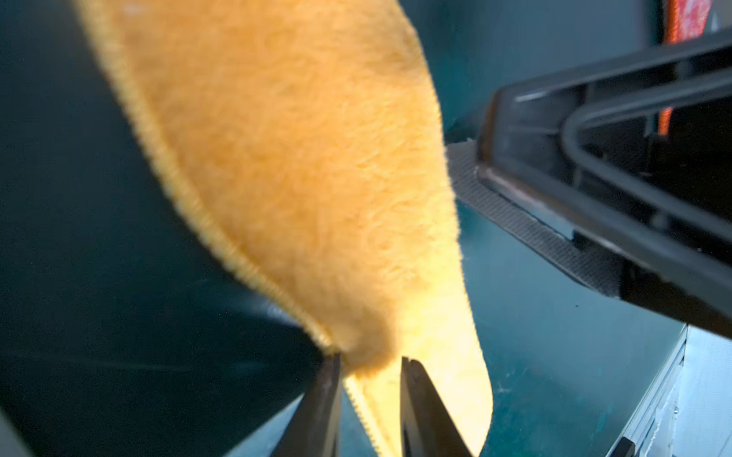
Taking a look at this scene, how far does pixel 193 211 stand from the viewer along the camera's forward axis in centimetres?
6.7

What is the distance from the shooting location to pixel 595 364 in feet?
0.750

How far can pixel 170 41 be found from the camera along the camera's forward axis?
59 mm

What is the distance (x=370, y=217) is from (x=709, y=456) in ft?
2.297

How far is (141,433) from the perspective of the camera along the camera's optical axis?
75 millimetres

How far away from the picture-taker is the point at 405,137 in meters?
0.088

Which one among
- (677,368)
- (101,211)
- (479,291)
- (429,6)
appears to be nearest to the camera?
(101,211)

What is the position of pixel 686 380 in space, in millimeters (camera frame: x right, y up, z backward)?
(459, -203, -419)

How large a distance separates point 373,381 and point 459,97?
3.84 inches

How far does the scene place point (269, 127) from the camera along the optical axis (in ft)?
0.233

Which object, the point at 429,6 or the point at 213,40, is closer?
the point at 213,40

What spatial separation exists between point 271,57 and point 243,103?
0.012 metres

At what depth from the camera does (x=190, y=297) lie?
7.4 centimetres

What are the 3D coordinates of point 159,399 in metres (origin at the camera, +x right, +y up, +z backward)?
(-0.050, -0.039, -0.076)

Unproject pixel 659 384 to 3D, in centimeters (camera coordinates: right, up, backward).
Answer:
(35.2, -17.4, -35.2)

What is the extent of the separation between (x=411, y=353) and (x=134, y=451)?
0.078 metres

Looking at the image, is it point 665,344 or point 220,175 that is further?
point 665,344

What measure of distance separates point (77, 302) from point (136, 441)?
36 millimetres

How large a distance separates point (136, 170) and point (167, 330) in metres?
0.035

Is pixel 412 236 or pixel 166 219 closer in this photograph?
pixel 166 219

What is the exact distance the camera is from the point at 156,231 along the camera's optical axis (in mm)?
68

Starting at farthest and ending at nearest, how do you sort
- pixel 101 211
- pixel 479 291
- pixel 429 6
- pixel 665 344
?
pixel 665 344 → pixel 479 291 → pixel 429 6 → pixel 101 211

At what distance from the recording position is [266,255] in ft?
0.249
